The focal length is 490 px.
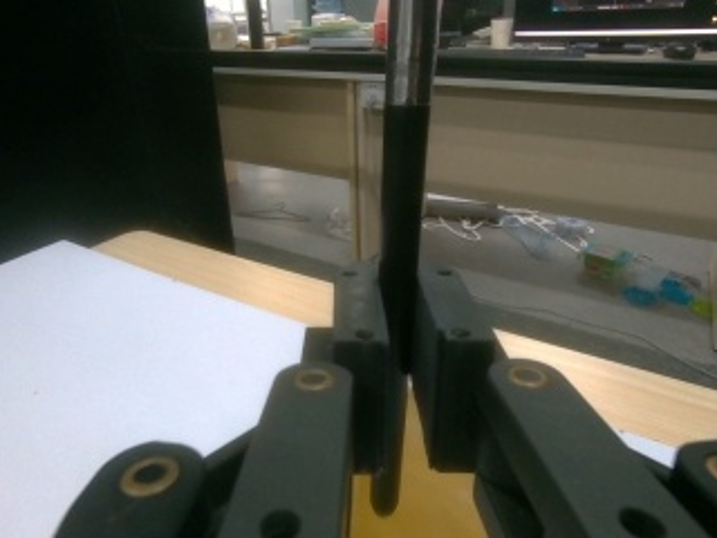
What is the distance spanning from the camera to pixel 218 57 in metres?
1.345

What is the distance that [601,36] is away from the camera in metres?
1.554

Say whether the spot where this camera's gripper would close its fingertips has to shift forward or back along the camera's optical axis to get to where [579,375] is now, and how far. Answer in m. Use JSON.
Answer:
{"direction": "forward", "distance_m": 0.256}

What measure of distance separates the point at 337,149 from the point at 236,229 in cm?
76.3

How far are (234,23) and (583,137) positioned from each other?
128.4 cm

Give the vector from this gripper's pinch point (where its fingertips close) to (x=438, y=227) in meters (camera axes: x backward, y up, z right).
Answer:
(-2.042, 0.189, 0.343)

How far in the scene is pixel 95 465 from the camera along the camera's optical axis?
286 mm

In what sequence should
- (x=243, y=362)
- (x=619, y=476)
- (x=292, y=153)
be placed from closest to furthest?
(x=619, y=476) < (x=243, y=362) < (x=292, y=153)

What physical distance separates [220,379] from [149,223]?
1.032 metres

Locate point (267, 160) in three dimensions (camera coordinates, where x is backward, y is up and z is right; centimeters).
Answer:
(-184.0, 41.1, -34.4)

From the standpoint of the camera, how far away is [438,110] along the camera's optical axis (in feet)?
4.785

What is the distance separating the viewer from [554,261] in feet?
6.158

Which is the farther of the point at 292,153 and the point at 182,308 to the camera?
the point at 292,153

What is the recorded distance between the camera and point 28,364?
1.207 feet

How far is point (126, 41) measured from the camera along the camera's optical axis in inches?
44.78

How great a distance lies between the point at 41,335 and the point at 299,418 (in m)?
0.428

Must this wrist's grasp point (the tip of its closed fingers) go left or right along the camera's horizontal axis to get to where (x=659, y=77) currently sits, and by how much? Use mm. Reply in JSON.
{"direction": "right", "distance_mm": 562}

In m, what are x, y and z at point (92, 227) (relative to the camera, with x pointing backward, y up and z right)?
(-1.086, 0.094, -0.601)

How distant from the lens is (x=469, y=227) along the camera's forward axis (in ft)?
7.067

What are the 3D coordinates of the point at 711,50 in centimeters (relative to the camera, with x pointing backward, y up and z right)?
(-141.2, 63.0, 101.7)

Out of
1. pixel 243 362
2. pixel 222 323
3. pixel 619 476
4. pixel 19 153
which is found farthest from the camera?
pixel 19 153

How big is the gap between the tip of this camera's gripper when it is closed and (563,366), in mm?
313

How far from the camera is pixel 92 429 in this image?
0.310 m

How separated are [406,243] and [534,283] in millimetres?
1782

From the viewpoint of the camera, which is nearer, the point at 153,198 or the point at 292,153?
the point at 153,198

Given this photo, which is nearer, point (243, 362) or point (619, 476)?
point (619, 476)

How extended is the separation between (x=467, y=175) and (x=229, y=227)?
2.434ft
